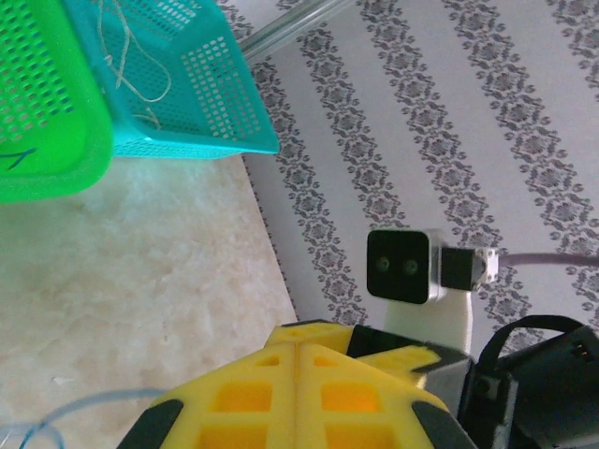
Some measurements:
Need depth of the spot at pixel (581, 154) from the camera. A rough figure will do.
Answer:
57 cm
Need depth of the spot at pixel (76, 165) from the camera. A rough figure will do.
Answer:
24 cm
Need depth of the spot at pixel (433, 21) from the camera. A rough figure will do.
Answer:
66 cm
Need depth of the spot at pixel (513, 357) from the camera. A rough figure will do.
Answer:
23 cm
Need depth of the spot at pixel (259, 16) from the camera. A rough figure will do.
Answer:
72 cm
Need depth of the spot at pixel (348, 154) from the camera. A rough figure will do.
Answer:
72 cm
